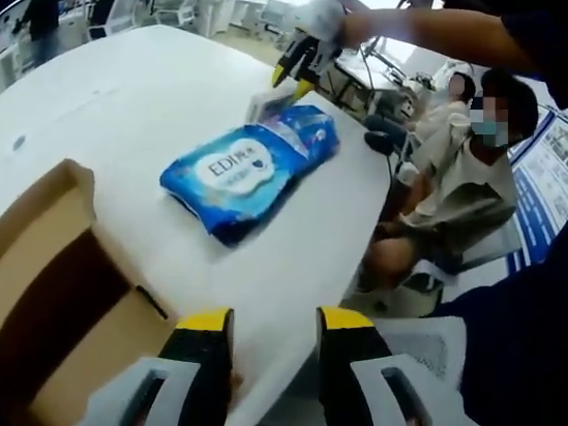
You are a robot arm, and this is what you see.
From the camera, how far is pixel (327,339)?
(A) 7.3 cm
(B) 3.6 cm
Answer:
A
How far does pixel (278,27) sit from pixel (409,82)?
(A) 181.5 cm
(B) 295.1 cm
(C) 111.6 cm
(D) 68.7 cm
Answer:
B
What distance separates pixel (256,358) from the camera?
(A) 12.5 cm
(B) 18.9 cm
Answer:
B
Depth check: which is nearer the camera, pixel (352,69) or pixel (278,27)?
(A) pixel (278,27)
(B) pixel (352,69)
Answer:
B
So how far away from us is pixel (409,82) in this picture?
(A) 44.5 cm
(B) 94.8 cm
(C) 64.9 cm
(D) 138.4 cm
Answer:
D
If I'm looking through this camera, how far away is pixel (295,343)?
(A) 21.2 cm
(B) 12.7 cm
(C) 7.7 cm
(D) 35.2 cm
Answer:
A
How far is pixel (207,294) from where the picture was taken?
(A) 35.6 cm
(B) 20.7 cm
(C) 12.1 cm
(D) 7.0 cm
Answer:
B
